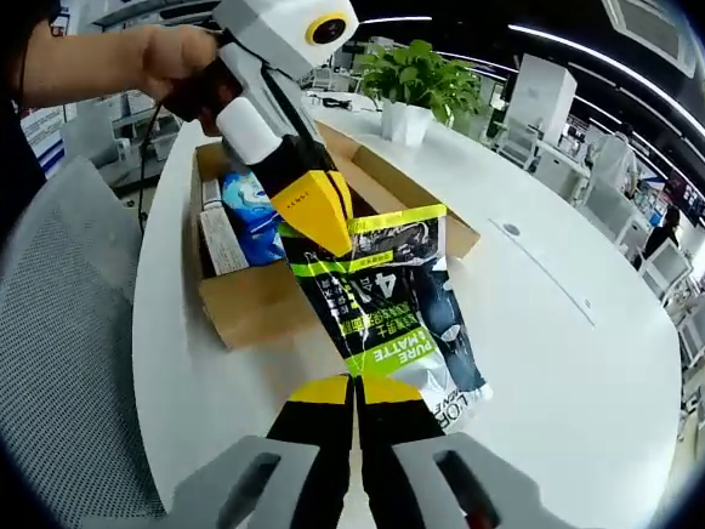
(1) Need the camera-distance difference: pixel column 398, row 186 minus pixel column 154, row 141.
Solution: roughly -130.1 cm
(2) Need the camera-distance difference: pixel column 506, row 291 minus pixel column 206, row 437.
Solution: roughly 16.0 cm
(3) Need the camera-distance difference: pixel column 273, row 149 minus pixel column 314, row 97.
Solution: roughly -92.4 cm
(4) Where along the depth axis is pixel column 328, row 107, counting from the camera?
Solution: roughly 101.0 cm
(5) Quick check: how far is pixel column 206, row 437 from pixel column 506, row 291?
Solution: roughly 37.2 cm
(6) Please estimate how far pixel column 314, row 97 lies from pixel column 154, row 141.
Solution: roughly 188.4 cm
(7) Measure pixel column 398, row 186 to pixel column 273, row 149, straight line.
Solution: roughly 31.9 cm
